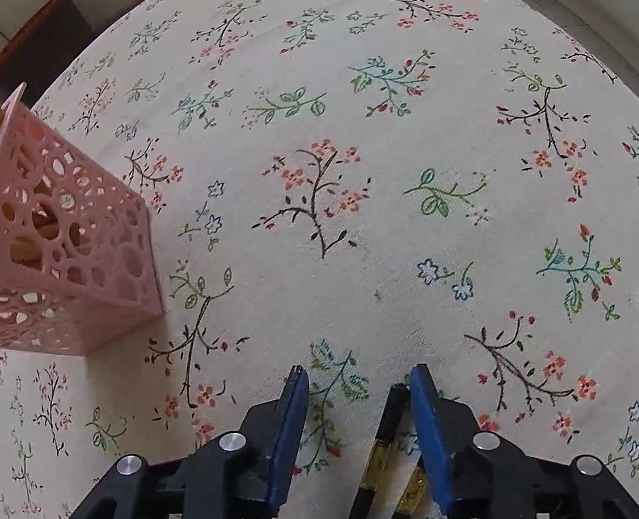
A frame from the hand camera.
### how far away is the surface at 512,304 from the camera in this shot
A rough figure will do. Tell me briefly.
In camera coordinates, the surface at 512,304 has a depth of 0.12m.

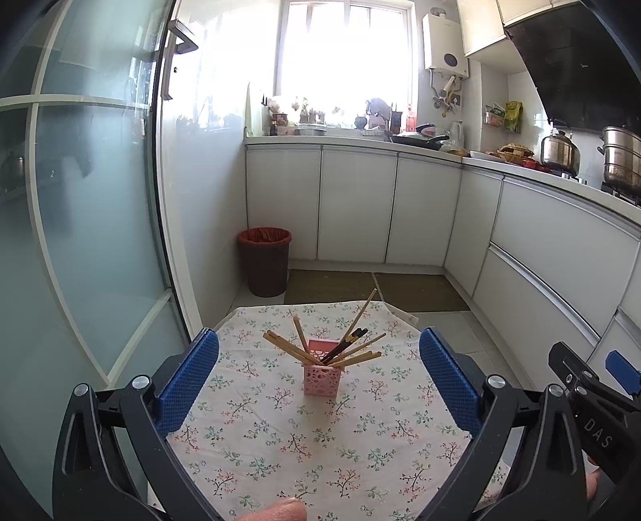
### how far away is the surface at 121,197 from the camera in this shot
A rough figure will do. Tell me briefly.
In camera coordinates, the surface at 121,197 has a depth of 0.28m.

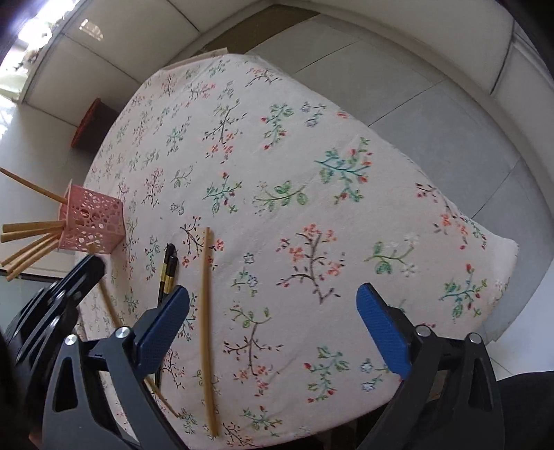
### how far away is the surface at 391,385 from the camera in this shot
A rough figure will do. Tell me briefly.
In camera coordinates, the surface at 391,385 has a depth of 0.11m.

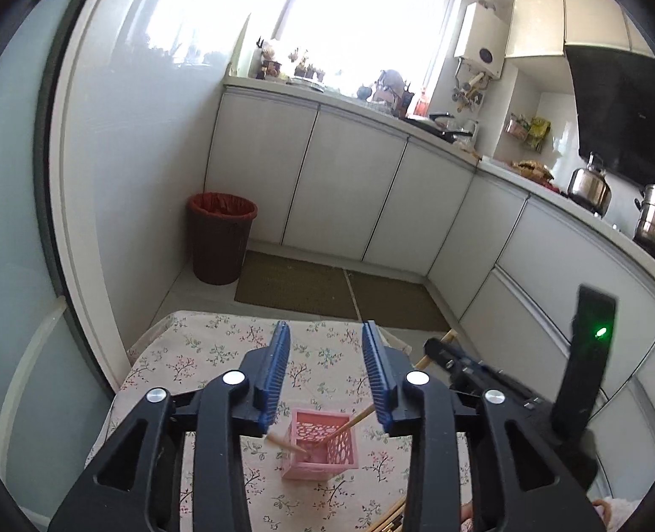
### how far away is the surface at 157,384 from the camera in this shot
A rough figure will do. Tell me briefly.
In camera coordinates, the surface at 157,384 has a depth of 0.32m.

